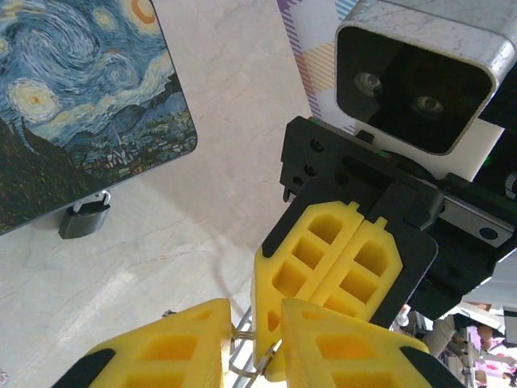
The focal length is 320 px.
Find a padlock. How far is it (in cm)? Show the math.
Pixel: (83, 218)
Opposite edges: (59, 230), (109, 206)
Size in the image = sqrt((109 - 59)**2 + (230 - 206)**2) = 55 px
Physical size ~ 4.0 cm
Distance from the camera = focal length * physical size / size in the image = 320 * 4.0 / 55 = 23.3 cm
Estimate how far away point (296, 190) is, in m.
0.17
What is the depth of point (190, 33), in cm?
37.8
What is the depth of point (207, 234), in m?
0.37
